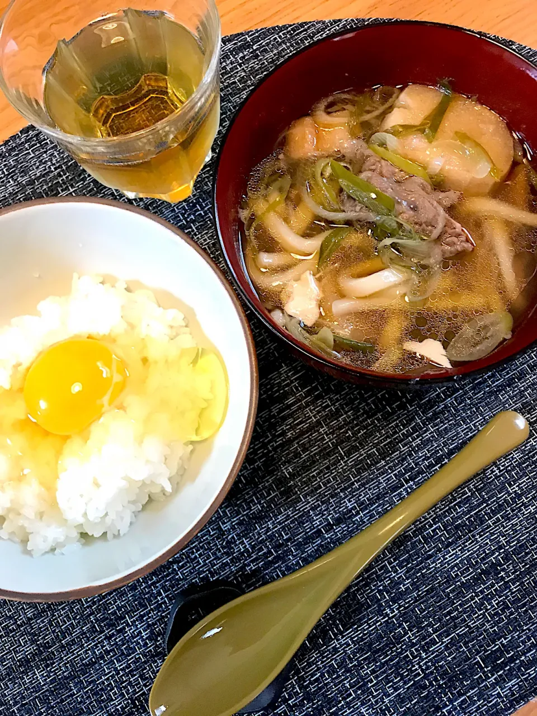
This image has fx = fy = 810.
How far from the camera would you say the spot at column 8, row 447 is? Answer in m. 0.279
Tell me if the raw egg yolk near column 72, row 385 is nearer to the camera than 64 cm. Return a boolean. True
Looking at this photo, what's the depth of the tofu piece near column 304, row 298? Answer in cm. 29.2
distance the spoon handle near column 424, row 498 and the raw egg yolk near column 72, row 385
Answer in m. 0.129
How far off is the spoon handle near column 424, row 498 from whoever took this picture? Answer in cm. 27.1
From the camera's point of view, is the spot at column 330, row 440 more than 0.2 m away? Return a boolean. True
